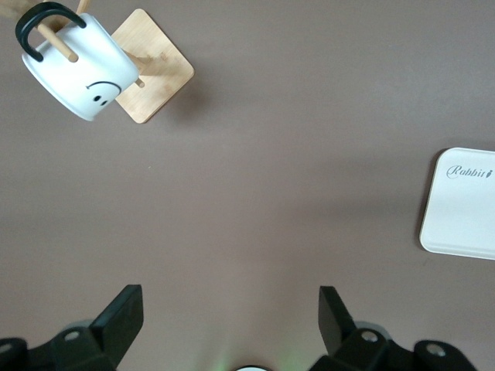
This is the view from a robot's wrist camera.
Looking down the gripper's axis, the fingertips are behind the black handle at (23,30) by 14.0 cm.
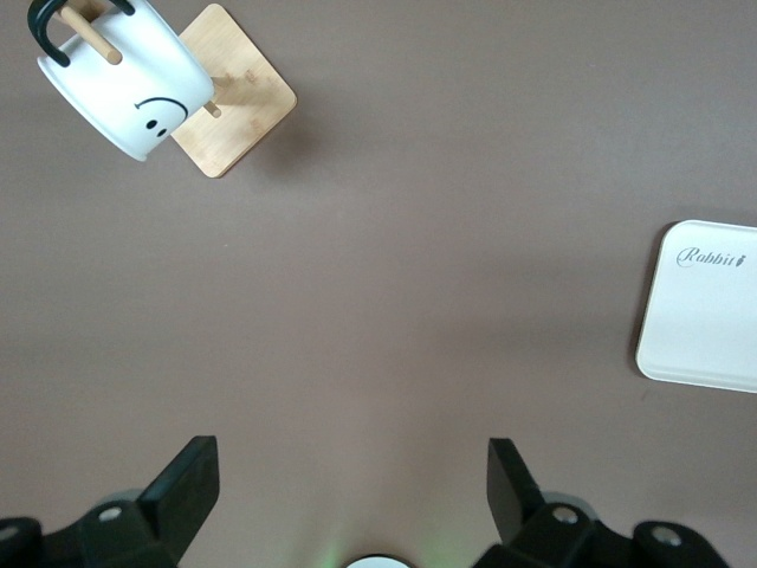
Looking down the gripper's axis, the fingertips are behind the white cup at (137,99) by 18.1 cm.
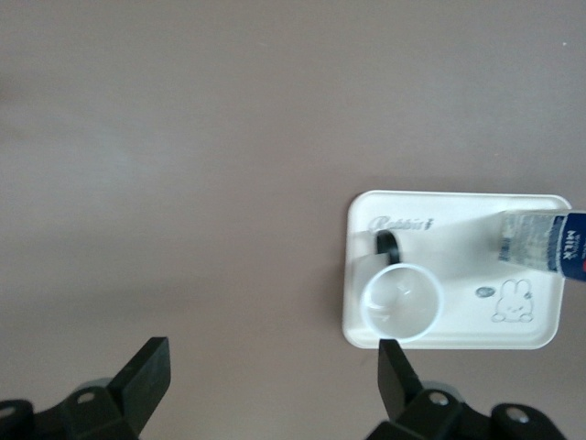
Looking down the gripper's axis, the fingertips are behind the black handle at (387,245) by 26.8 cm.
